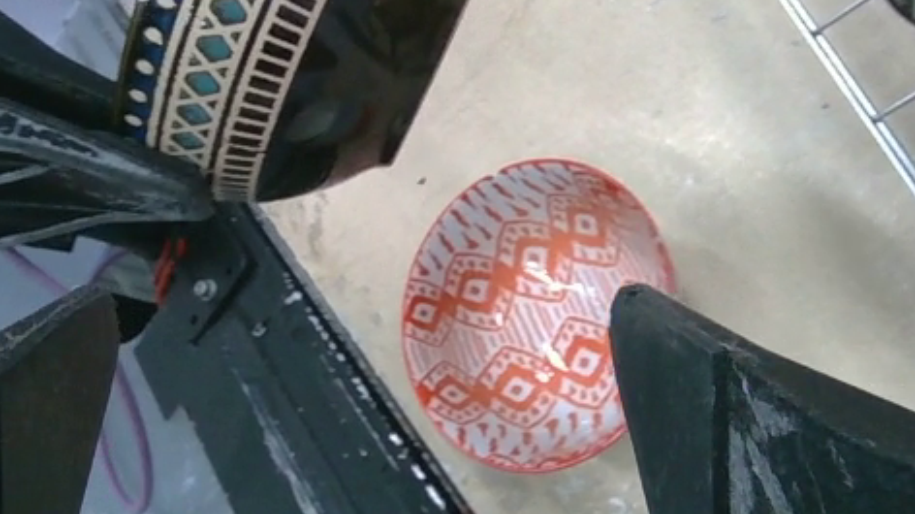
### What left-right shift would put the TCP in line with the bowl @ [541, 239]? Reply in plain English.
Something like 74 mm to the right.

### How far does the hand have to reach forward to get level with the bowl @ [541, 239]? Reply in plain English.
Approx. 136 mm.

